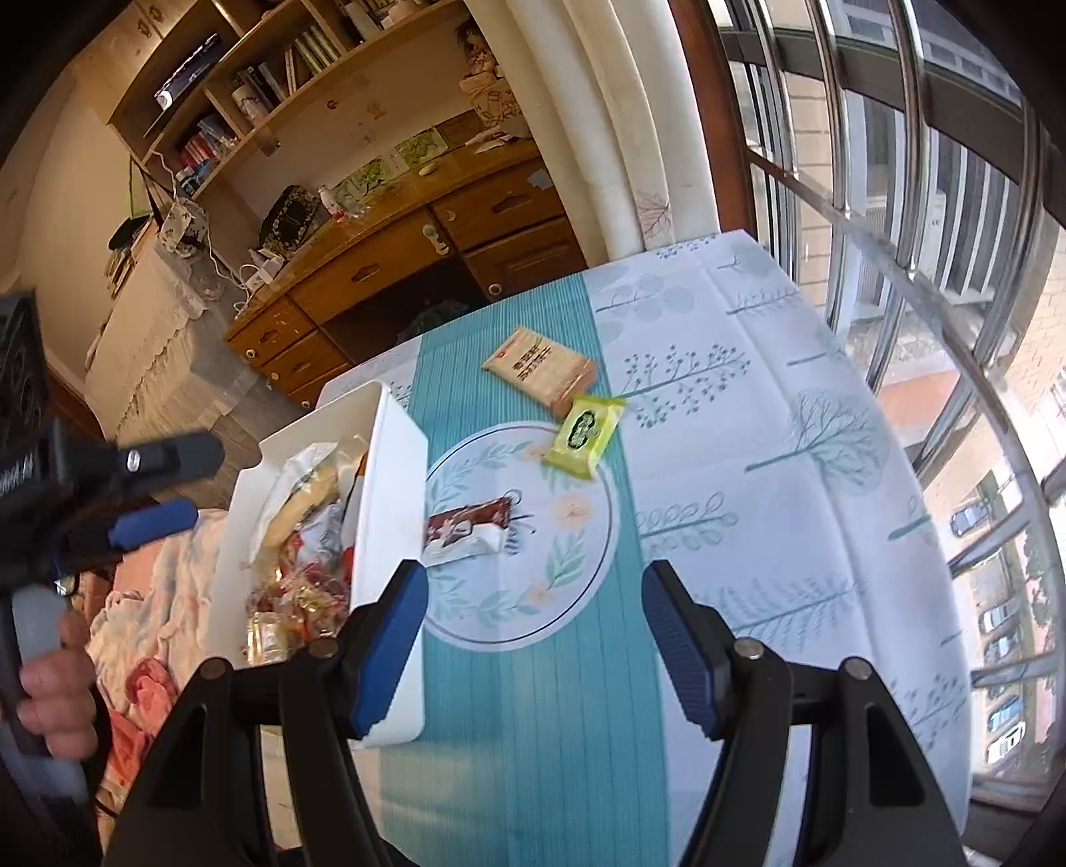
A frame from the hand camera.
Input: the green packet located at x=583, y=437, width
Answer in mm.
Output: 40 mm
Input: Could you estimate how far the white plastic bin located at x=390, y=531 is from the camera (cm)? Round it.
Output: 30 cm
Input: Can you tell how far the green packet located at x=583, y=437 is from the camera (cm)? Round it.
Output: 32 cm
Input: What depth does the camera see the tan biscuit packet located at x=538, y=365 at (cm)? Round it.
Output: 38 cm
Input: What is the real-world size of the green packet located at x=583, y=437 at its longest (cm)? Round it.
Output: 7 cm
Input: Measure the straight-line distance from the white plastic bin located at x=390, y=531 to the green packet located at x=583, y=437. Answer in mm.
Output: 168 mm
